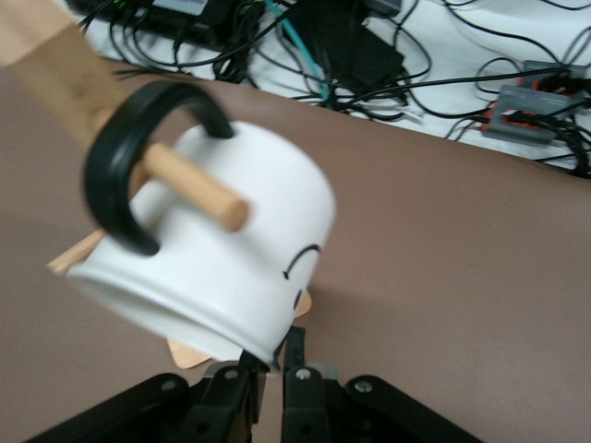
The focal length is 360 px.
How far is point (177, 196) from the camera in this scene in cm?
13.1

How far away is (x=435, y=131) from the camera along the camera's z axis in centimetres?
51.4

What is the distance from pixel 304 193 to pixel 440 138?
40.8 cm

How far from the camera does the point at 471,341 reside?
16.09 inches

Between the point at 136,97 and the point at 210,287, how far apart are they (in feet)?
0.209

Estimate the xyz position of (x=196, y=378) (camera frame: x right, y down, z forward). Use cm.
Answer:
(-11.0, 16.5, 38.2)

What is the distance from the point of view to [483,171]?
48.3 cm

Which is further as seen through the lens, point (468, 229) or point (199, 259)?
point (468, 229)

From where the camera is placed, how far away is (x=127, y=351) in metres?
0.387

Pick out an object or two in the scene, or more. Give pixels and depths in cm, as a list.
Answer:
- peg (199, 192): 10.9 cm

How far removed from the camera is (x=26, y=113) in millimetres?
482

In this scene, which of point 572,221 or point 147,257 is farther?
point 572,221

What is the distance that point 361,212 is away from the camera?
0.456 meters

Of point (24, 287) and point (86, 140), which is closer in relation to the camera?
point (86, 140)

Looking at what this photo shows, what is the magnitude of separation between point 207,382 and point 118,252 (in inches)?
2.11

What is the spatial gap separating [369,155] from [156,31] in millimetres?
366

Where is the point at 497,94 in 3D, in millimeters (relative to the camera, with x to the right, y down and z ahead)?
(300, -198, 536)

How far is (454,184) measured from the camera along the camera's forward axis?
47.5 cm
